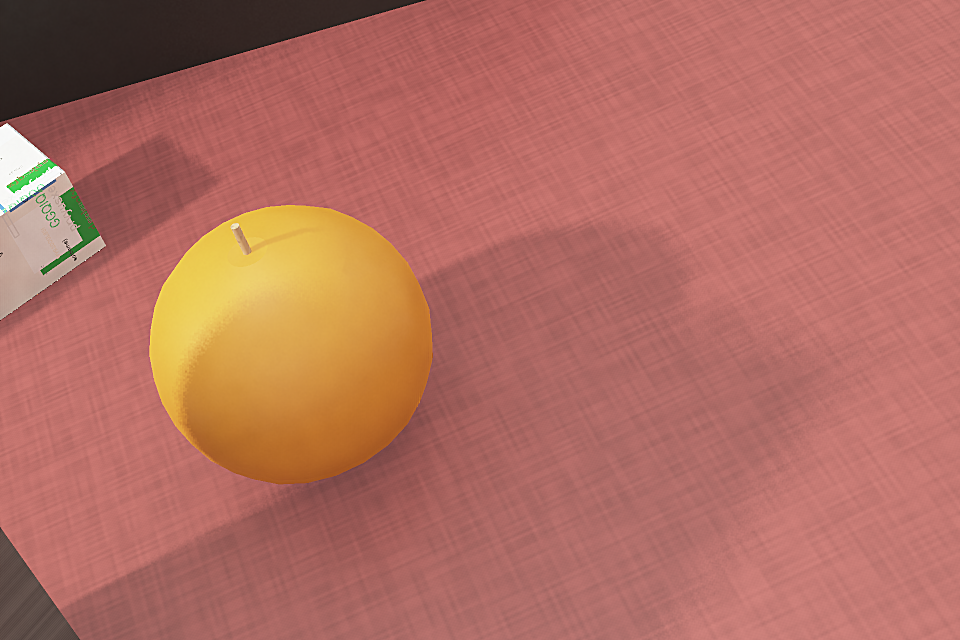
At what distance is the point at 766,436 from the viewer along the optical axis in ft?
1.792

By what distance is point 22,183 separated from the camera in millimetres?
665

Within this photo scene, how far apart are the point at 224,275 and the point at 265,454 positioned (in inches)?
2.04

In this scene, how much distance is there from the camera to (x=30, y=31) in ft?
2.420

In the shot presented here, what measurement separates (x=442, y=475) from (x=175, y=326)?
91mm

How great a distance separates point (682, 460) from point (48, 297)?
0.253 m

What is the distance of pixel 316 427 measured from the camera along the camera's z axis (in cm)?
53.6

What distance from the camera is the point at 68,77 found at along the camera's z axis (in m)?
0.754

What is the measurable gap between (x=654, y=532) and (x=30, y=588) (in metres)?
0.169

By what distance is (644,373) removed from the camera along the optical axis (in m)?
0.576

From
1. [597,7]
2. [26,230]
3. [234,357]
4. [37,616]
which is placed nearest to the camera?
[37,616]

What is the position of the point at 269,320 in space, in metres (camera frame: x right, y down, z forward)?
(-0.058, 0.000, 0.529)

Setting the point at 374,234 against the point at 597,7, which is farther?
the point at 597,7

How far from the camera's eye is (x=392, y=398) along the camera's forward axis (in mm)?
546

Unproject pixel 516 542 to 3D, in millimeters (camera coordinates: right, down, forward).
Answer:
(10, 63, 544)

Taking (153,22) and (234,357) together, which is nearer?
(234,357)

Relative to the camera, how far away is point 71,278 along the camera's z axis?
0.683 metres

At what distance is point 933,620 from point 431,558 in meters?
0.143

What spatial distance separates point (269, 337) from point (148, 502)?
0.095m

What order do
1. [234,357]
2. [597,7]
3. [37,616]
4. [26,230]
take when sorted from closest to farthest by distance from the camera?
[37,616] → [234,357] → [26,230] → [597,7]

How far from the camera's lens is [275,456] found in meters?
0.542

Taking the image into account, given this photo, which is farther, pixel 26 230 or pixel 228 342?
pixel 26 230

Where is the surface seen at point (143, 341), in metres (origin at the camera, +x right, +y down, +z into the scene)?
(-0.114, 0.007, 0.648)
